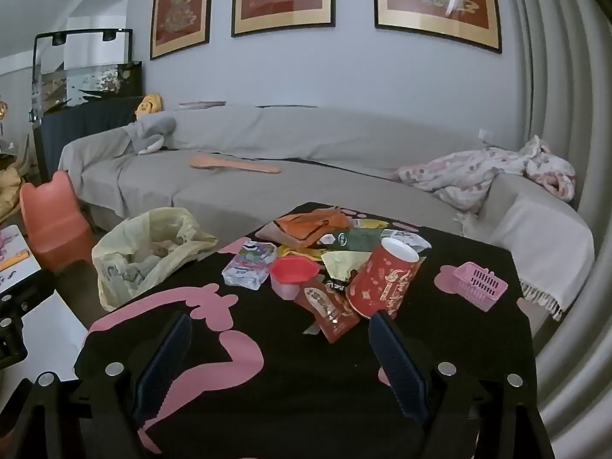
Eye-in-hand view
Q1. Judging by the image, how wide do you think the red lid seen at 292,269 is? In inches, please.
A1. 2.7 in

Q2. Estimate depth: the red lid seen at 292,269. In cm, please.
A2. 36.5 cm

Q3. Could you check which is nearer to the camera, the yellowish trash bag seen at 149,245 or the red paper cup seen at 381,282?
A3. The red paper cup

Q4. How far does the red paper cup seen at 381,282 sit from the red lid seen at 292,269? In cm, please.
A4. 12.7 cm

